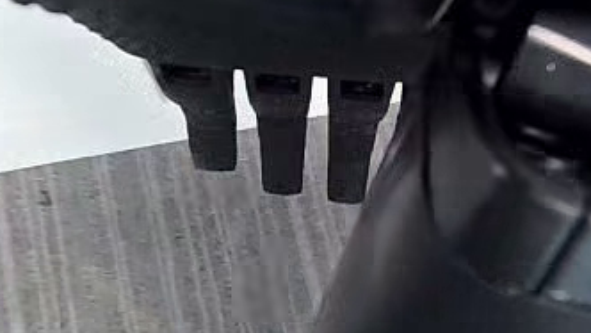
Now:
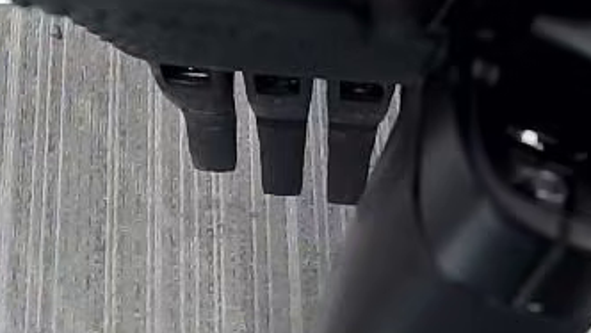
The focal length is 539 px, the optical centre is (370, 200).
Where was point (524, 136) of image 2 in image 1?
moved
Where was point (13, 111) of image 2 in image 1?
[13, 292]
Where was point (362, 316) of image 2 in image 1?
on the gripper
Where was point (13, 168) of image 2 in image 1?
out of view
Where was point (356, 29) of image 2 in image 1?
on the gripper
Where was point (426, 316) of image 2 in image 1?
on the gripper
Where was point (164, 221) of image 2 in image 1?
out of view
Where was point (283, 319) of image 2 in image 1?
out of view
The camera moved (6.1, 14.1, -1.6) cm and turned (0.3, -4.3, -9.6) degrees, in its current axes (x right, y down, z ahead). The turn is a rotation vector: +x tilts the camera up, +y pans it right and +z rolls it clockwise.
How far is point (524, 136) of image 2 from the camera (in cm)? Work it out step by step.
In image 1: it moved, so can't triangulate
Estimated depth ≈ 5.5 cm
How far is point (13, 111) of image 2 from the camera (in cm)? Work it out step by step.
In image 1: (13, 292)
Lens distortion: small
Corrected for the turn = (13, 292) rotated by (-0.3, 4.3, 9.6) degrees = (58, 236)
Disparity in y = 236 − 111 = 125 px
Pixels from centre = 236 − 200 = 36 px
Depth = (focal length × move down − pixels from centre × move ahead) / disparity = (539 × 14.1 − 36 × (-1.6)) / 125 = (7599.9 − (-57.6)) / 125 = 7657.5 / 125 = 61.3 cm
